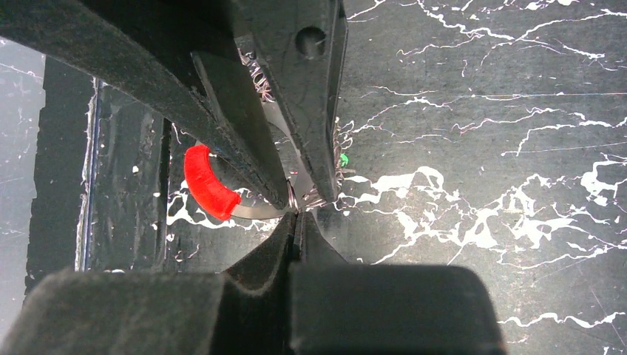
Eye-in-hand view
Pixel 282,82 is 158mm above the table.
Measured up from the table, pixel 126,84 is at 169mm.
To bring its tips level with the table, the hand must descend 94mm.
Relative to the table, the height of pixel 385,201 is 0mm.
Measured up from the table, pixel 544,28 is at 0mm.
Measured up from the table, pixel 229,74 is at 152mm.
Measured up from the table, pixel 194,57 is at 166mm.
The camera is 242mm above the table.
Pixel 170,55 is 173mm above the table.
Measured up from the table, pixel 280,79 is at 159mm.
